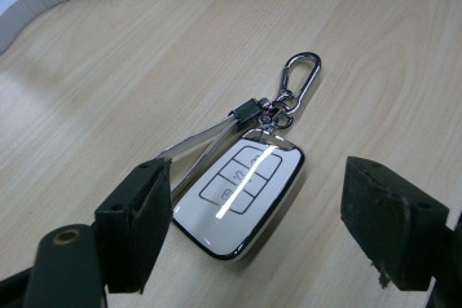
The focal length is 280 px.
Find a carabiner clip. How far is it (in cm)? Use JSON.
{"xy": [286, 95], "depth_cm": 16.2}
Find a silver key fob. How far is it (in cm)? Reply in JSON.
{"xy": [227, 207], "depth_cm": 12.6}
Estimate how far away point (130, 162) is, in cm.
15.9
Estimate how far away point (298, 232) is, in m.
0.136
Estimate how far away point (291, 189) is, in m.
0.145
